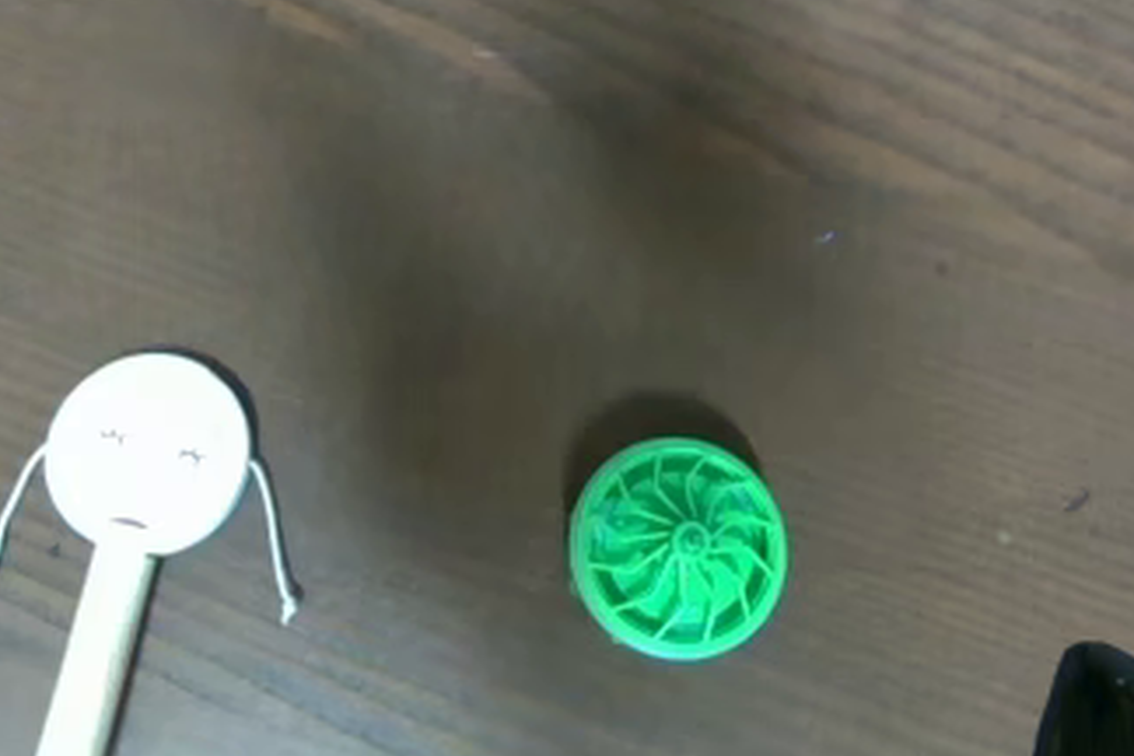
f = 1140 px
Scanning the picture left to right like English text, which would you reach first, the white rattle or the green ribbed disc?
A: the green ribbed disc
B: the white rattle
B
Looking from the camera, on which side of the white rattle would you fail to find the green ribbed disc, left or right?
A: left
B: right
A
